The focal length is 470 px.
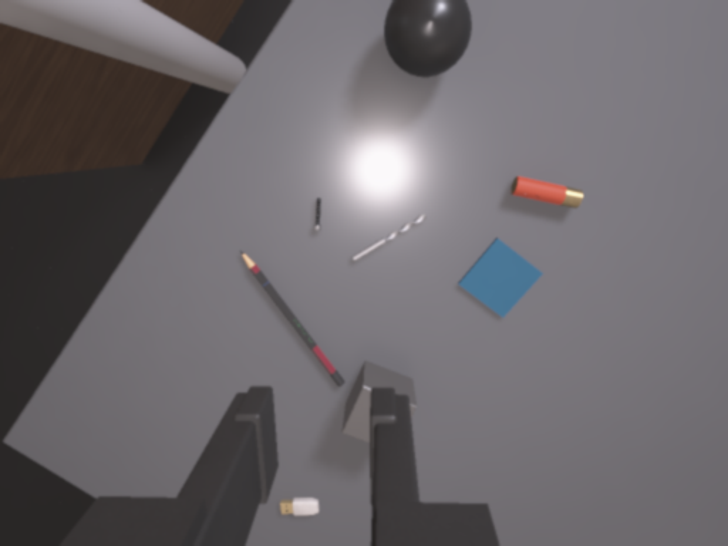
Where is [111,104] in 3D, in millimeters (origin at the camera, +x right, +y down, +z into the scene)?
(-500, -334, 923)

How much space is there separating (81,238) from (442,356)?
1.26 meters

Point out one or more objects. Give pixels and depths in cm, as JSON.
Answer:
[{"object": "ball", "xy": [427, 34], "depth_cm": 27.9}, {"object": "bolt", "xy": [317, 215], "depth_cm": 36.2}, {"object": "block", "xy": [361, 397], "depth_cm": 36.0}, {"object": "pencil", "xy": [293, 320], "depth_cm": 38.5}, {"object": "USB stick", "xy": [300, 506], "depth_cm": 43.6}, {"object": "tile", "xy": [499, 277], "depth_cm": 37.3}]

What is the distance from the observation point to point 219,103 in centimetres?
119.1

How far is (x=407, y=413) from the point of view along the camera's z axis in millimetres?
113

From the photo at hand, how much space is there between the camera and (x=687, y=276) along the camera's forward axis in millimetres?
372

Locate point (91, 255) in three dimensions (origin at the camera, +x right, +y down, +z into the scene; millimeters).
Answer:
(-768, -50, 1313)

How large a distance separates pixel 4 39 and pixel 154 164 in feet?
2.11

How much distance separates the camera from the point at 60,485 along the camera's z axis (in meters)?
1.53

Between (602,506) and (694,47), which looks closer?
(694,47)

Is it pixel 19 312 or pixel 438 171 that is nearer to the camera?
pixel 438 171

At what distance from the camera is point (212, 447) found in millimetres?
101

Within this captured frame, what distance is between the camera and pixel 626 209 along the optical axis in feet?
1.18

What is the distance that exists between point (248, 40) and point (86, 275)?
79.2 cm

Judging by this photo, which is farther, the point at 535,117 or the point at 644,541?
the point at 644,541

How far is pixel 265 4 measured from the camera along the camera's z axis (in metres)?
1.13

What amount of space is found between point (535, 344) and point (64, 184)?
1325 mm

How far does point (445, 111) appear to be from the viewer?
343 mm
